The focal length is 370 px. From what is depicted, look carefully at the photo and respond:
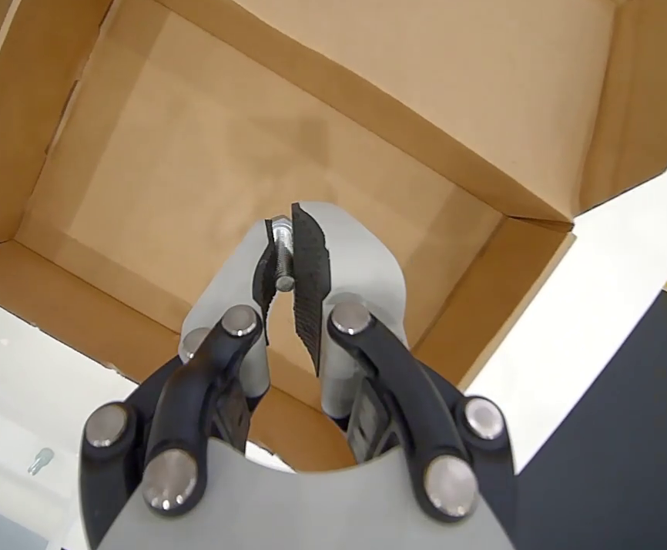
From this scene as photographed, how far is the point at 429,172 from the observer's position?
25.5 cm

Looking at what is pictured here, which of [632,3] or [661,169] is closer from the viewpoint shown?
[661,169]

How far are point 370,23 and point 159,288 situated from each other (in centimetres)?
22.8

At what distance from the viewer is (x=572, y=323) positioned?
0.295 m

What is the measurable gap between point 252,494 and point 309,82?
21.8 centimetres

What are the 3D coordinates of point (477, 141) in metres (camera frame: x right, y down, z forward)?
(0.075, -0.070, 0.192)

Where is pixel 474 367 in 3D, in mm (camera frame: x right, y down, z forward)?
(80, 53, 226)

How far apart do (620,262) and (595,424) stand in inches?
21.64

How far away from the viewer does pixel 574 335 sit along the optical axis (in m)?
0.298

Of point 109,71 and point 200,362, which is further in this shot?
point 109,71

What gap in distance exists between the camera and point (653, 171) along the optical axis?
0.570 ft

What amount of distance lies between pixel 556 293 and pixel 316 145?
0.697 feet

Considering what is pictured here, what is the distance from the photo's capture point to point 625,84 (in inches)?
8.51

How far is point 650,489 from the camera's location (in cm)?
70.8

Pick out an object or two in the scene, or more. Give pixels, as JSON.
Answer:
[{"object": "small threaded metal bolt", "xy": [283, 257]}]

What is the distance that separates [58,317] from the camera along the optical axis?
23.0cm

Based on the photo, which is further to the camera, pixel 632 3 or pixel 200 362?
pixel 632 3

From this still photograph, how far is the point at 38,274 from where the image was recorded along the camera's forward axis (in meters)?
0.248
